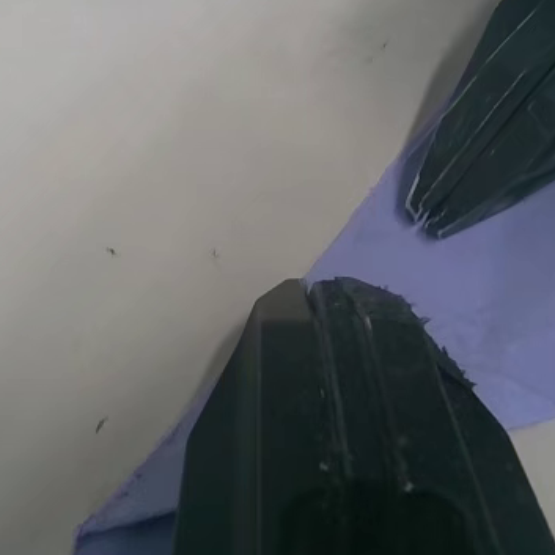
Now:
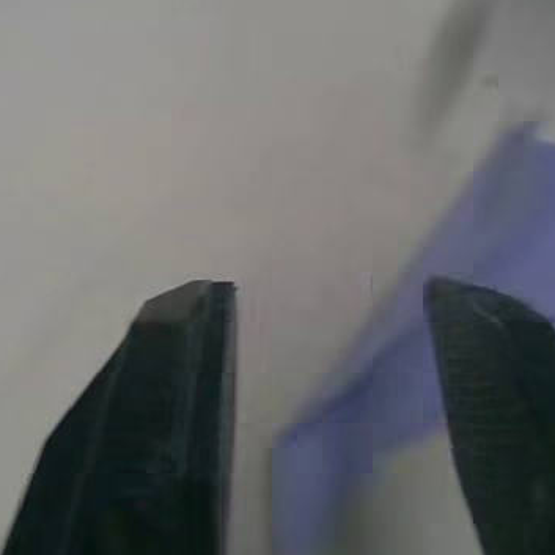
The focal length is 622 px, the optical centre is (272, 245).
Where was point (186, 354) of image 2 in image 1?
on the gripper
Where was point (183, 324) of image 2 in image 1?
on the gripper
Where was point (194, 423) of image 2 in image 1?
on the gripper
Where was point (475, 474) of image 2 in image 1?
on the gripper
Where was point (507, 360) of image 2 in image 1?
on the gripper
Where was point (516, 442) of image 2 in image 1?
on the gripper
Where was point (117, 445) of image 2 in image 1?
on the gripper
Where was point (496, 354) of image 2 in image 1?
on the gripper
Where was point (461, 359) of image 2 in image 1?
on the gripper
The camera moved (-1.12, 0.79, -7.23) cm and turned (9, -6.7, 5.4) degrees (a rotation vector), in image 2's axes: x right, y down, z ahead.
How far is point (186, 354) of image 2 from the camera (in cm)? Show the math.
Match in image 1: it moves with the camera, so can't triangulate
Estimated depth ~ 6.9 cm
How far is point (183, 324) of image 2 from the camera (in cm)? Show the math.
Match in image 1: it moves with the camera, so can't triangulate
Estimated depth ~ 7.3 cm
